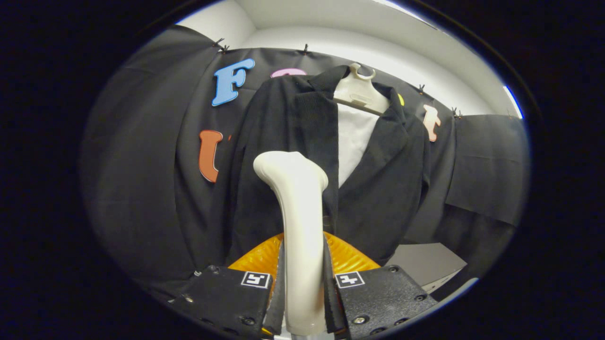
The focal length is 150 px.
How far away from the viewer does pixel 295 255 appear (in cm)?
9.8

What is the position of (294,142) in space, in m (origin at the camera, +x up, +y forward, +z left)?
(0.052, 0.230, 0.019)

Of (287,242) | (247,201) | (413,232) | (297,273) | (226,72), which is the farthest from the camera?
(413,232)

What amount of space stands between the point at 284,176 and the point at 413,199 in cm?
26.3

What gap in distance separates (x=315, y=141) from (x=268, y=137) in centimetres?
7.5

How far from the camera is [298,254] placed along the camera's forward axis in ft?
0.321

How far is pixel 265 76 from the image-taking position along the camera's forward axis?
2.056 feet

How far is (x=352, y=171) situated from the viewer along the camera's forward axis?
0.235m

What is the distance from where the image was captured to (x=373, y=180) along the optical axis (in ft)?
0.761

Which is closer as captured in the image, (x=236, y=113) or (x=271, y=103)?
(x=271, y=103)

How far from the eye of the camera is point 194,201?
676 millimetres

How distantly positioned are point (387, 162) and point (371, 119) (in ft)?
0.306

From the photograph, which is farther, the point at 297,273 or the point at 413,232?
the point at 413,232

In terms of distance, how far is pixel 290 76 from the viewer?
25.5 centimetres

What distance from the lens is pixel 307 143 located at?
0.222 meters

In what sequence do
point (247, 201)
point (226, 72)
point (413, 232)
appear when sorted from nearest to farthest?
point (247, 201), point (226, 72), point (413, 232)

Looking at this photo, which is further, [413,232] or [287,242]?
[413,232]

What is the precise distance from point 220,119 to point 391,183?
78.4cm

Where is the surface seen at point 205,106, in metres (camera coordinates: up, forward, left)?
(0.403, 0.605, 0.541)

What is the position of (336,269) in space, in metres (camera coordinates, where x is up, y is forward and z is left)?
(-0.072, 0.077, -0.019)

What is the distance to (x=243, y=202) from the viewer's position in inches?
8.79

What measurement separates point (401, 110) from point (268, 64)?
0.785 meters

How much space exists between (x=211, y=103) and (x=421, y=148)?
2.952ft
